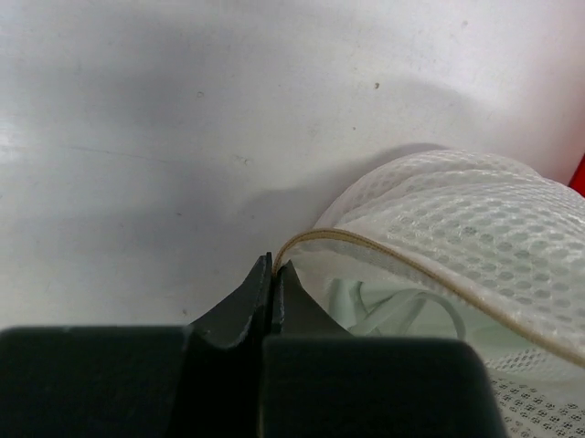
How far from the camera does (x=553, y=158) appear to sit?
307 mm

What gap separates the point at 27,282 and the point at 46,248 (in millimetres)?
15

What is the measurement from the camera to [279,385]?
0.099 feet

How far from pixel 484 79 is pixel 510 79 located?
2.8cm

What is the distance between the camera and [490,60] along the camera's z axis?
0.209 m

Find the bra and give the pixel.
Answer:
(388, 310)

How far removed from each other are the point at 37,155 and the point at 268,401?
0.394ft

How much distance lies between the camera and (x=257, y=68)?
0.138m

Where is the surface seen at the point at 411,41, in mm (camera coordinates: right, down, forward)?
(59, -87, 172)

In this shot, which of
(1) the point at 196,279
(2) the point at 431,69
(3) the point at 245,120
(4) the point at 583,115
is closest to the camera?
(3) the point at 245,120

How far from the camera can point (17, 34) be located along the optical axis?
3.87 inches

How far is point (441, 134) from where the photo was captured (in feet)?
0.701

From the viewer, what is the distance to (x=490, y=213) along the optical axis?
0.138m

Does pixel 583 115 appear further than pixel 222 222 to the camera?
Yes

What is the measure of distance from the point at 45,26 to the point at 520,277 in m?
0.175

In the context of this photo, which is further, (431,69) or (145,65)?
(431,69)

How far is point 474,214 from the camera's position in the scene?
13.8 centimetres

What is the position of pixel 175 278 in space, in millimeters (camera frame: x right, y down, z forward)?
(-51, 26, 159)
